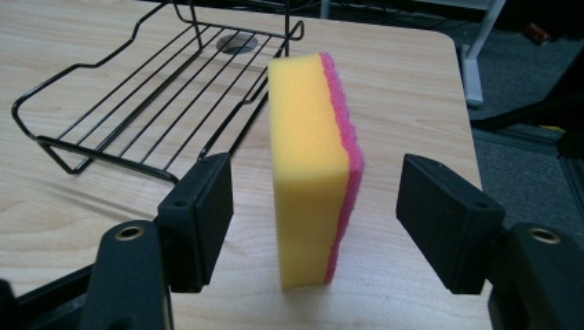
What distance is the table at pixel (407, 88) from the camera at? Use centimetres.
30 centimetres.
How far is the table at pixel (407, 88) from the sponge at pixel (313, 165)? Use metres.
0.24 metres.
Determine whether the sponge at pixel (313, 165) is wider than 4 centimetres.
Nope.
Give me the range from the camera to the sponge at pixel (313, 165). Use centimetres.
9 centimetres.
